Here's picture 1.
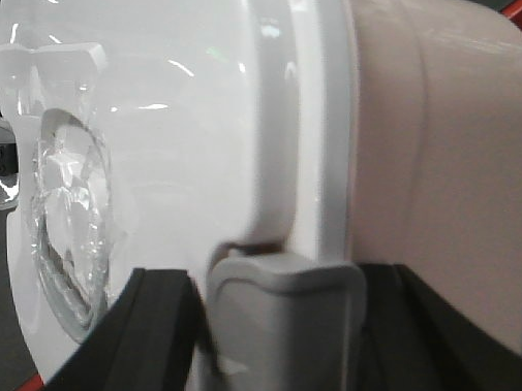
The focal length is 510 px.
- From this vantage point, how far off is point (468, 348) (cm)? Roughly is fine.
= 8
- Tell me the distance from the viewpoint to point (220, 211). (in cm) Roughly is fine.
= 10
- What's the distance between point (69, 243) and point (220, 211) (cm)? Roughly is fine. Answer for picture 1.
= 10
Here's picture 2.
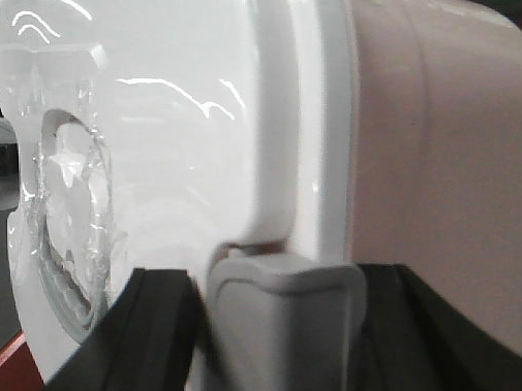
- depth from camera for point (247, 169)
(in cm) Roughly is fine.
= 10
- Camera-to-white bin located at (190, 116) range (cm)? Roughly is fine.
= 11
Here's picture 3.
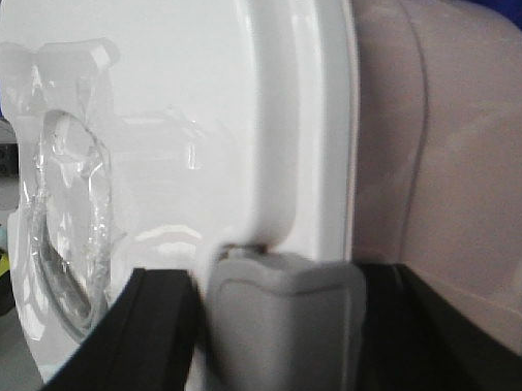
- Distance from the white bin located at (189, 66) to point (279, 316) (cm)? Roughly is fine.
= 5
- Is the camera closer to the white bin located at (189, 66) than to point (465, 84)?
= Yes
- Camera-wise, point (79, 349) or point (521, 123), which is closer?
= point (79, 349)
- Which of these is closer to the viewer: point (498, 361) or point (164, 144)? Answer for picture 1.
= point (498, 361)
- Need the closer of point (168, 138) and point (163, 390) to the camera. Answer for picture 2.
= point (163, 390)
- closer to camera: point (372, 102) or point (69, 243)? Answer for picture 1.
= point (372, 102)
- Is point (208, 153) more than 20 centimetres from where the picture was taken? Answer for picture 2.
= No
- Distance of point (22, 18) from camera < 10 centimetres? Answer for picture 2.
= No
